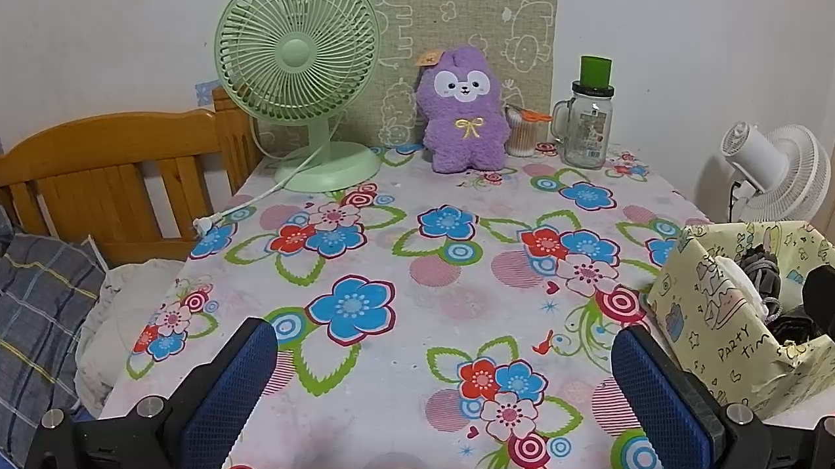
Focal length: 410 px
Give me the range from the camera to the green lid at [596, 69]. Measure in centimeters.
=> roughly 59.1 centimeters
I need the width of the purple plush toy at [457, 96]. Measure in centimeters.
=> roughly 12.2 centimeters
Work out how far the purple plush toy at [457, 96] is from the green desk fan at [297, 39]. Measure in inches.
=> roughly 10.7 inches
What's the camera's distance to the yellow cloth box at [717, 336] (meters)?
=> roughly 0.235 meters
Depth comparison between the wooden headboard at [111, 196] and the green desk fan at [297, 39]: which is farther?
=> the wooden headboard
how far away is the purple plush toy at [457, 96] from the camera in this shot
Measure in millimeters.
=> roughly 620 millimeters
